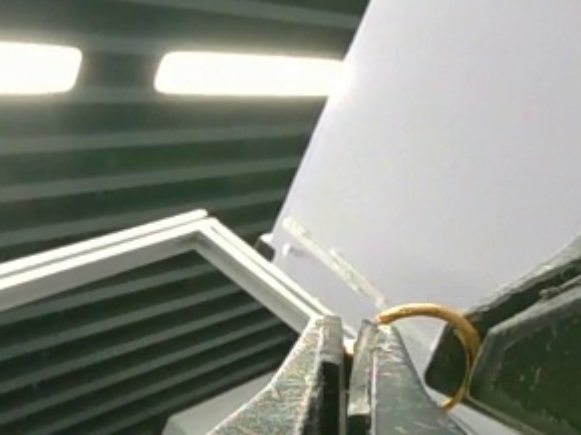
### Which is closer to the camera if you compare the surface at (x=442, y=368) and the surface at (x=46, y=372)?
surface at (x=442, y=368)

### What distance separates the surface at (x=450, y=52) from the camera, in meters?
0.86

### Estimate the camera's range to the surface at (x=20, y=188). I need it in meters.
3.06

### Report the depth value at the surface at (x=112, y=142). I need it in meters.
3.21

